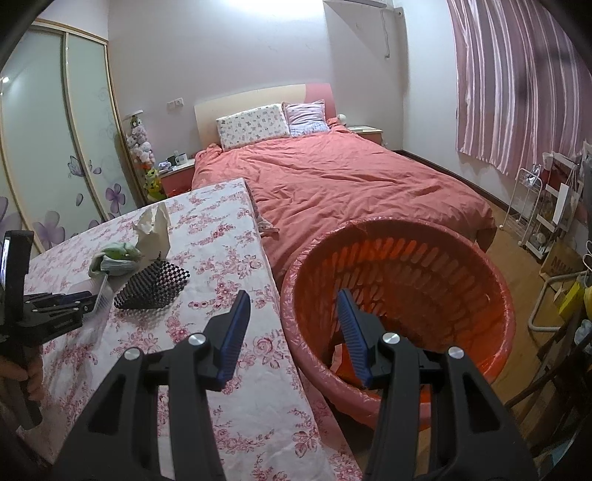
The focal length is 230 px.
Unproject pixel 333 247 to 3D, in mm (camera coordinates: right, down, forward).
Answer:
(54, 8, 314)

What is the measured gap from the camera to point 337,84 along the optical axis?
2.137 m

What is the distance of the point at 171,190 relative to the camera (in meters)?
1.977

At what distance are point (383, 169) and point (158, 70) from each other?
2370 mm

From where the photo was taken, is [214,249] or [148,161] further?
[148,161]

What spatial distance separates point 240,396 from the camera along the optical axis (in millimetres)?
142

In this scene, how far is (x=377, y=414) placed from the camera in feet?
0.412

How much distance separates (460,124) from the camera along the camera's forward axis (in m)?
1.667

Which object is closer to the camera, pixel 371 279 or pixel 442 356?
pixel 442 356

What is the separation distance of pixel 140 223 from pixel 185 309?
0.159m

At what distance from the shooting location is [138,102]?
5.355 feet

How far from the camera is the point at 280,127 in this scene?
6.609ft

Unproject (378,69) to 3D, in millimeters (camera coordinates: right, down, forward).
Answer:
(1050, -2157, 2096)

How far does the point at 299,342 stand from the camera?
0.608ft

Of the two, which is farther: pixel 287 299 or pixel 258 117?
pixel 258 117

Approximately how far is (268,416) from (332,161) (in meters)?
1.411

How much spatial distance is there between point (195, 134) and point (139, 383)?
8.299 ft
